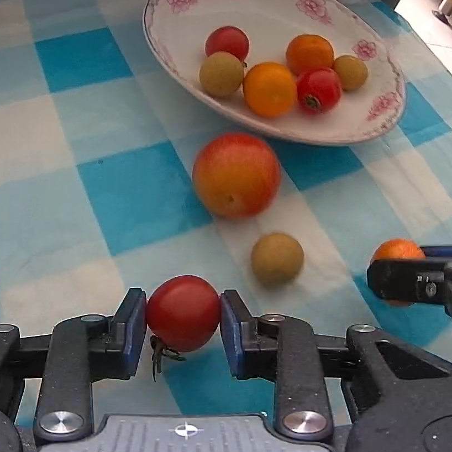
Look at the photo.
Operator: Which of these is tinier in real life, the red cherry tomato seen at (183,313) or the large red-orange tomato seen at (235,174)?
Robot: the red cherry tomato
Operator: Which vertical direction in the frame gets the large red-orange tomato seen at (235,174) over to the brown longan?
Robot: down
Operator: The white floral plate seen at (298,14) stays where it is. Does the red cherry tomato seen at (183,313) need to be moved left or right to reach it?
Robot: right
Operator: Does the brown longan come in wider than 1.5 in?
Robot: no
Operator: To move the large red-orange tomato seen at (235,174) onto the spot where the red cherry tomato seen at (183,313) is, which way and how far in camera left/right, up/down and forward/back? A rough figure will do.
Robot: left by 1 in, down by 2 in, back by 2 in
